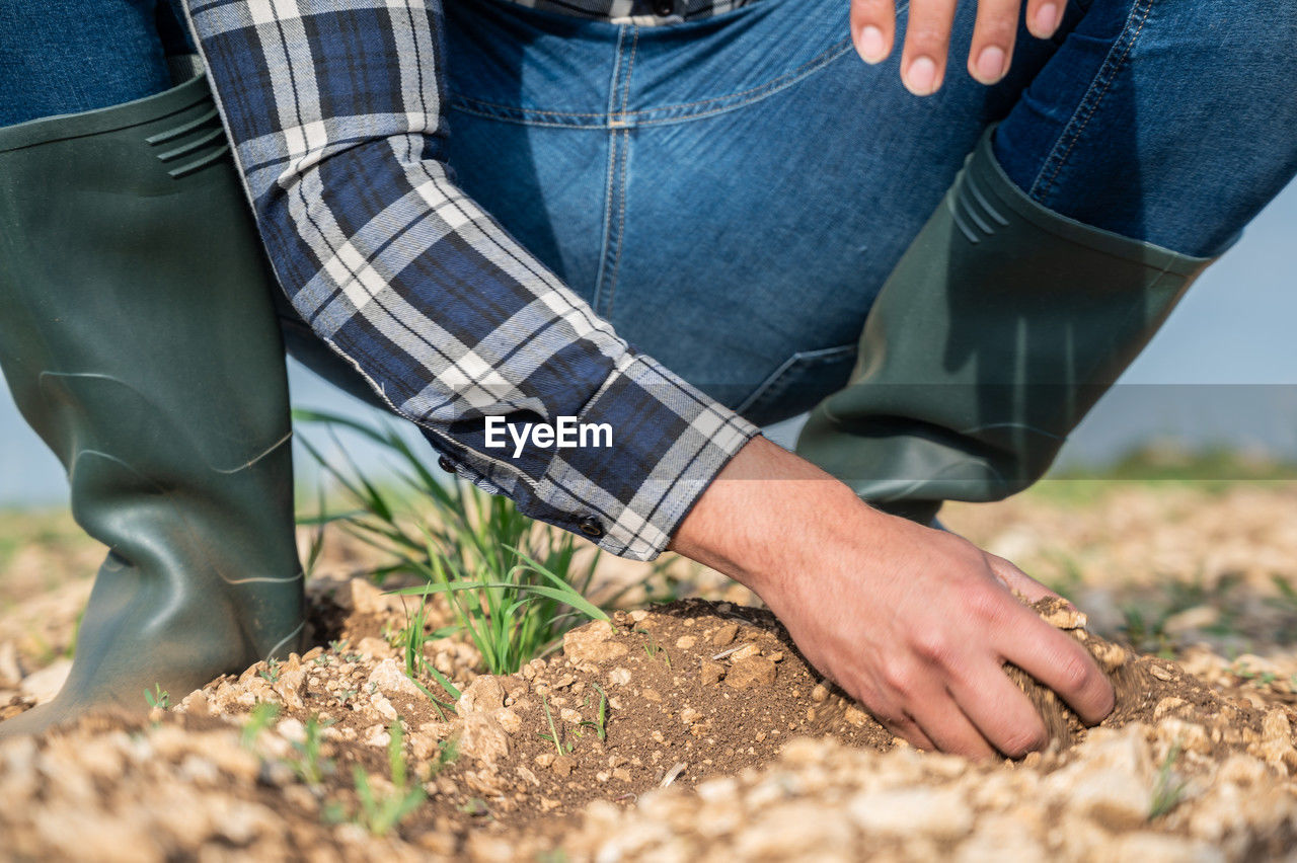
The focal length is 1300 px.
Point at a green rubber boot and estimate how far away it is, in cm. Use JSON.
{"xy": [987, 348], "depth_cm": 70.6}
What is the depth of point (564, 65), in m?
0.716
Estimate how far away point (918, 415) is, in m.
0.726
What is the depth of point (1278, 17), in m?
0.611
